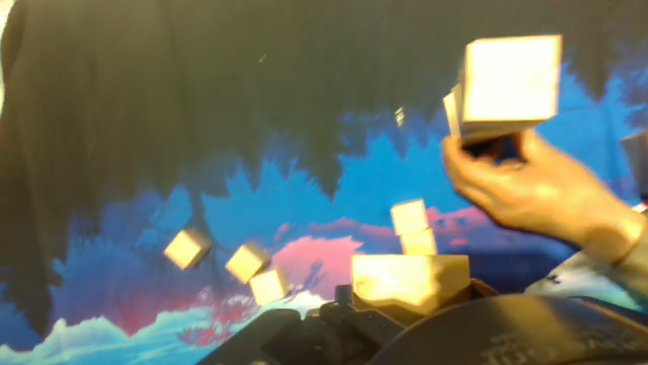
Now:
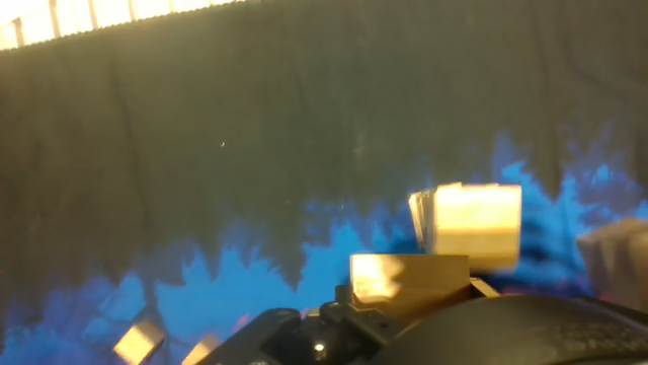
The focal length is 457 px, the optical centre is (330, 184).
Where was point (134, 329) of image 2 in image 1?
[182, 232]
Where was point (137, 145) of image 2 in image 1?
[181, 64]
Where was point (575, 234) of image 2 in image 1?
[620, 136]
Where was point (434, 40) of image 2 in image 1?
out of view
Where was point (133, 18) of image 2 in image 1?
out of view
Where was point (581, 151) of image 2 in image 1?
[627, 50]
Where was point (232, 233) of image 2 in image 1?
[271, 146]
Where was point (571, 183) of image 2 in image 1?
[617, 83]
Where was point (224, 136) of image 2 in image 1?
[261, 51]
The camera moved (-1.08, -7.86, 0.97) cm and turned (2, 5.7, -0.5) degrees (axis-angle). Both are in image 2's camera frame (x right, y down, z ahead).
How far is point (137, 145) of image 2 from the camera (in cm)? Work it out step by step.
In image 1: (181, 64)
Lens distortion: small
Corrected for the turn = (181, 64) rotated by (-2, -5.7, 0.5) degrees = (131, 75)
Parallax in y = 75 - 145 = -70 px
Pixels from centre = 75 - 184 = -109 px
Depth = (focal length · move down - pixels from centre · move ahead) / parallax = (457 · (-7.86) - (-109) · 0.97) / (-70) = (-3592.02 - (-105.73)) / (-70) = -3486.29 / (-70) = 49.8 cm
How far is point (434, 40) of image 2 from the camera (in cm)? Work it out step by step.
In image 1: out of view, so can't triangulate
Depth ≈ 47.9 cm
